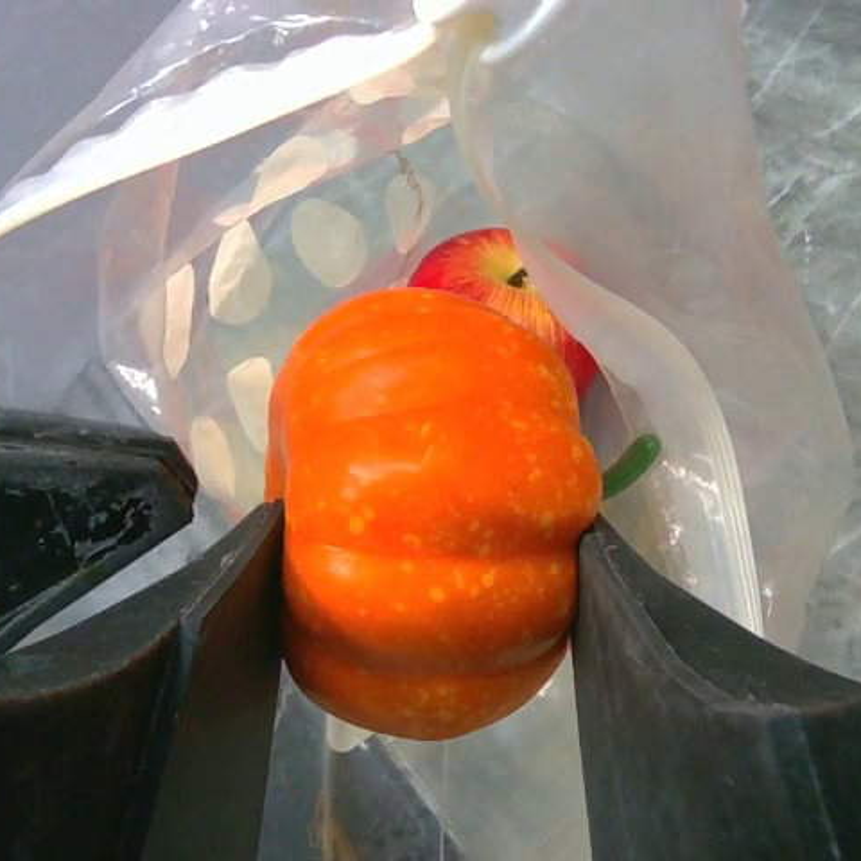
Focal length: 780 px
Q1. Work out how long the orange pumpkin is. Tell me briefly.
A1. Around 3.0 inches, longest side.

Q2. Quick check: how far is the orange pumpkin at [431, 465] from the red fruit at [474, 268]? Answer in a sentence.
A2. The distance is about 6.4 inches.

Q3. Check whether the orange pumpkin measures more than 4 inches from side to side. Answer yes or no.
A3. no

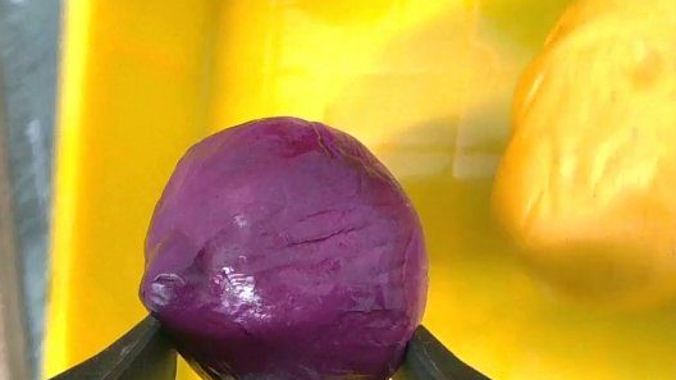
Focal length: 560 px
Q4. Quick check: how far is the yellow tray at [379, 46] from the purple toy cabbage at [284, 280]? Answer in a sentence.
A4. The distance is about 4.8 inches.

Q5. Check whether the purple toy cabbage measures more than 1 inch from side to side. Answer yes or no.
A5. yes

